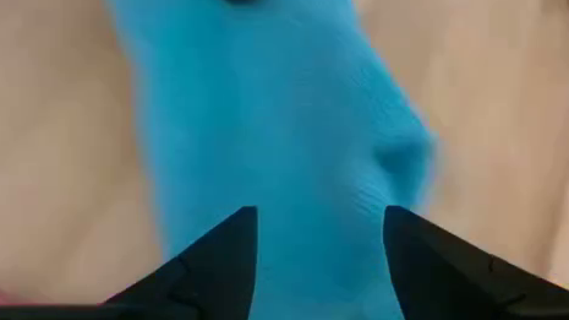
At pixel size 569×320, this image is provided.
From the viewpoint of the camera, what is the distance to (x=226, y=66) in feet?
0.54

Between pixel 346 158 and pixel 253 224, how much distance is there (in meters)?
0.07

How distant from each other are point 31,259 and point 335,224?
0.11 m

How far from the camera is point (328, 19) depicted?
0.530 ft

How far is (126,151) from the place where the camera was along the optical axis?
168 mm

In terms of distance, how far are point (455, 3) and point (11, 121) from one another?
236 mm

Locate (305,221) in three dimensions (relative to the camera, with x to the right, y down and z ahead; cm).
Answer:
(0.8, 2.3, 15.3)

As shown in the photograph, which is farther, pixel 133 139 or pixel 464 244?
pixel 133 139

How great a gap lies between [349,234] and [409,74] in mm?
101

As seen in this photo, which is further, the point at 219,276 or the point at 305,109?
the point at 305,109

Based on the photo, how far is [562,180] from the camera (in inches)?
7.94

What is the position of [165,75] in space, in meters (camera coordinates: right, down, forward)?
(-0.050, -0.036, 0.168)

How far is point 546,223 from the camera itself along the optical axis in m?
0.19

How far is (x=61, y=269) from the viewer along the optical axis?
0.490 ft

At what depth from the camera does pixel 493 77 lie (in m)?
0.22

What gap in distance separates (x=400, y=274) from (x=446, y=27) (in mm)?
176

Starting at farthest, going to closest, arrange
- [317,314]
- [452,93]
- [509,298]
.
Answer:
[452,93]
[317,314]
[509,298]

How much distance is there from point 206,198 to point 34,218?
66mm

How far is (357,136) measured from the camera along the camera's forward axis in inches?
6.00

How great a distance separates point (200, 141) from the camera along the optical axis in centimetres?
16.2

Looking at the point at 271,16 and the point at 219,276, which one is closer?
the point at 219,276

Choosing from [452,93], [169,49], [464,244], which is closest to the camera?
[464,244]

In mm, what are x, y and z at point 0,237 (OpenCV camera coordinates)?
(-106, 29, 149)
